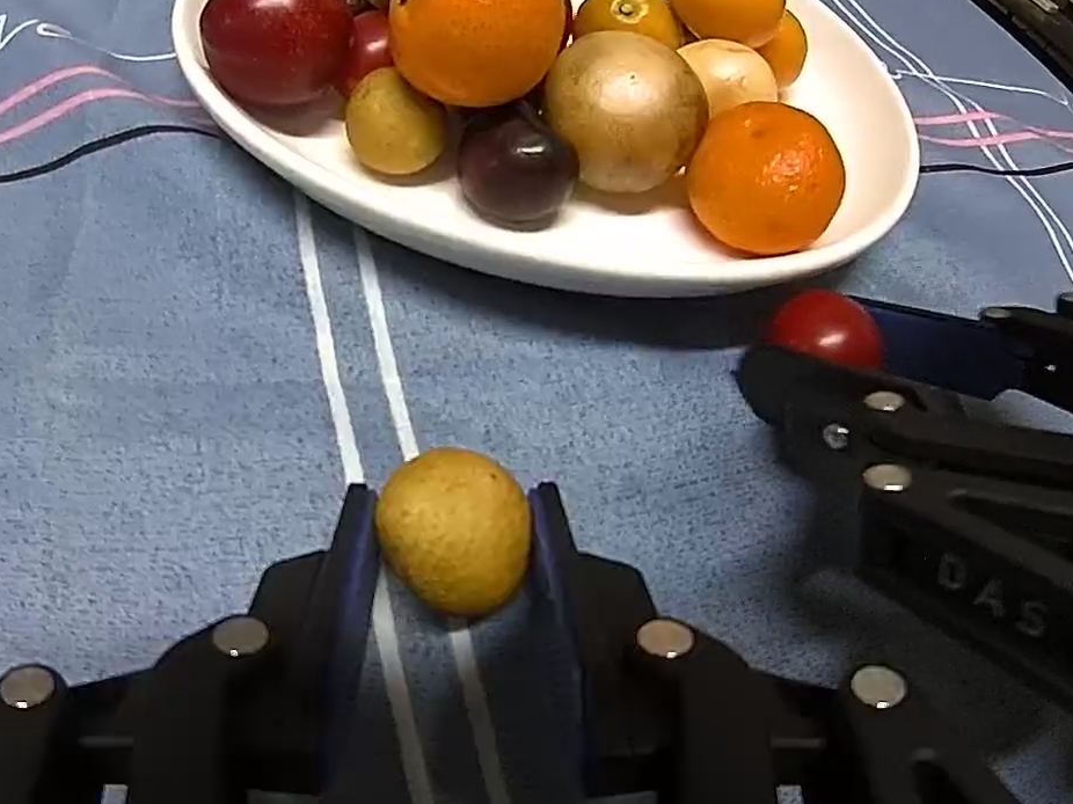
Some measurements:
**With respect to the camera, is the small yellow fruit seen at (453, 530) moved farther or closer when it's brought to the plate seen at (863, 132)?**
Farther.

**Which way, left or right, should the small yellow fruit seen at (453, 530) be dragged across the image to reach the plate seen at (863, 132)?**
Right.

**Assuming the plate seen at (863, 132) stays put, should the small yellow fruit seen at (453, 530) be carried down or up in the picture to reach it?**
Up.

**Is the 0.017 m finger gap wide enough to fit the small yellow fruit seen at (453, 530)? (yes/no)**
No.

